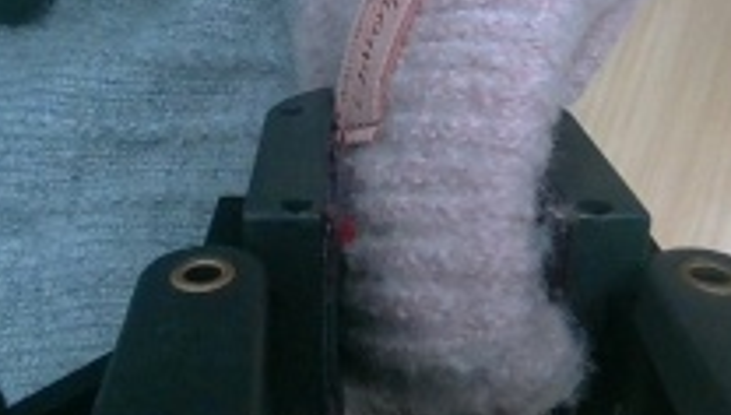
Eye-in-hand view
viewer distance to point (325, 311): 8 centimeters
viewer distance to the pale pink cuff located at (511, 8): 9 centimeters
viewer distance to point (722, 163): 25 centimeters
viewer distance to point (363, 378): 9 centimeters
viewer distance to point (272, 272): 8 centimeters
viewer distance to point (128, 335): 6 centimeters
